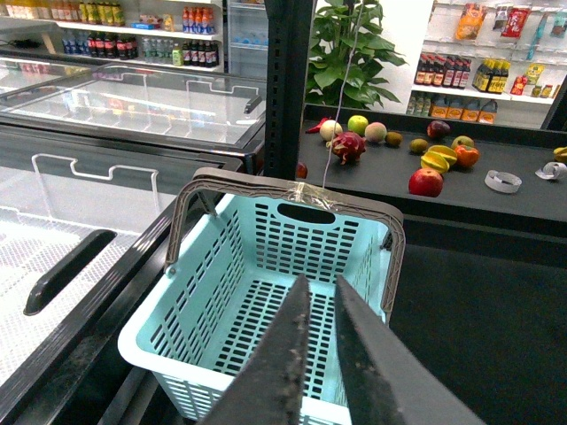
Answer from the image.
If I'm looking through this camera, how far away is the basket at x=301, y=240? ~69.6 centimetres.
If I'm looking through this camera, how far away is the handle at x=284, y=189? ~41.9 centimetres.
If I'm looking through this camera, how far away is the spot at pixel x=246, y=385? ~6.3 centimetres.
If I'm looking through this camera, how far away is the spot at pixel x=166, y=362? ~35.5 centimetres.
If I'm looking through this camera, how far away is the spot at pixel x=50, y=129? ~89.3 centimetres.
